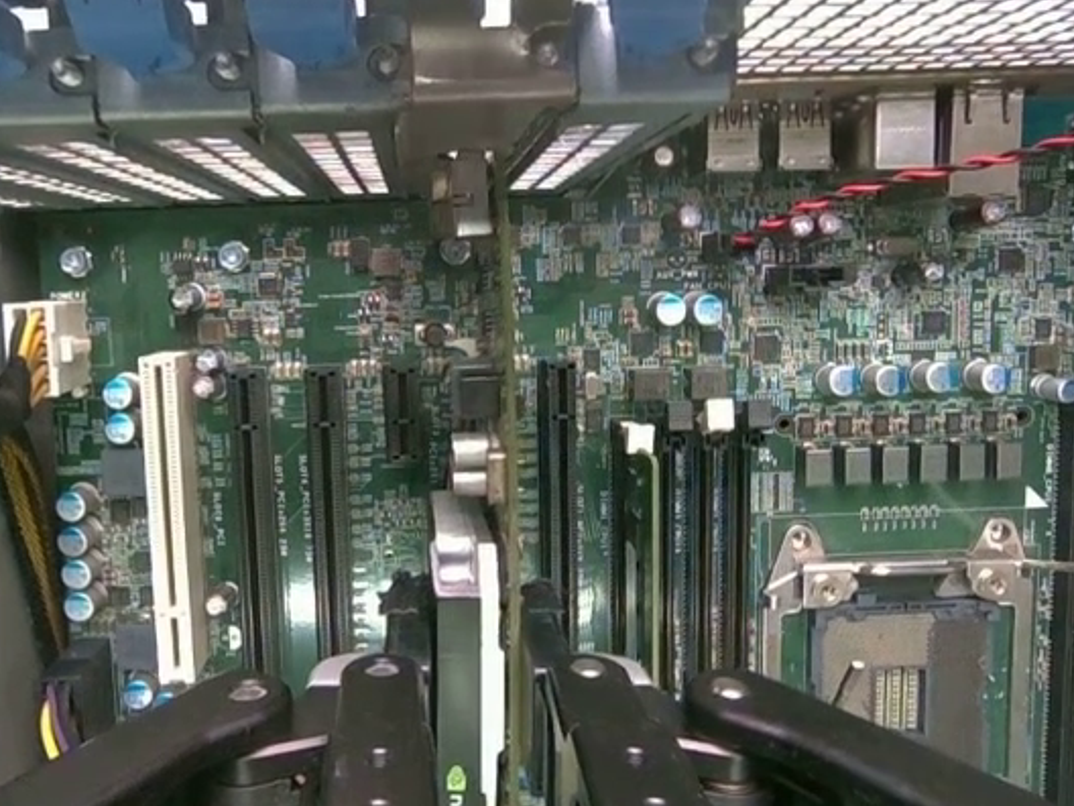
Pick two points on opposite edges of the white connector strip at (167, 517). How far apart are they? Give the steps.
Actual span ≈ 1.3 cm
Edge pixels: (146, 519), (199, 515)
Apparent span = √((199 - 146)² + (519 - 515)²) = 53 px
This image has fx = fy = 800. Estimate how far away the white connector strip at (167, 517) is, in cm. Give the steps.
Depth = focal length × actual span / apparent span = 800 × 1.3 / 53 = 19.6 cm
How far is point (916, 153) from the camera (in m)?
0.184
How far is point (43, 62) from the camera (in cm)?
10.1
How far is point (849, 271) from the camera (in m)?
0.213
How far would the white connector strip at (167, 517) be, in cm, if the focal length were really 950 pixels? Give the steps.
Depth = focal length × actual span / apparent span = 950 × 1.3 / 53 = 23.3 cm
